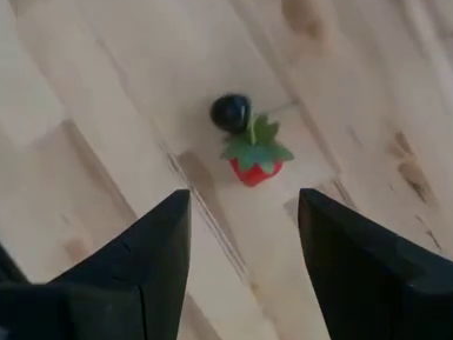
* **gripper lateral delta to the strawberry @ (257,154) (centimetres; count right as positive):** 1.6
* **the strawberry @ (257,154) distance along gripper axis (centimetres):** 11.3
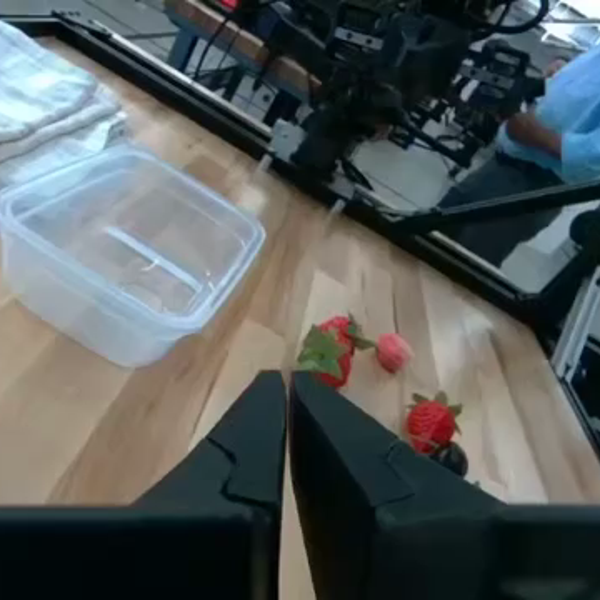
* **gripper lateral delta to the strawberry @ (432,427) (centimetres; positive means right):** 11.5
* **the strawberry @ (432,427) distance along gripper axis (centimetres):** 21.8
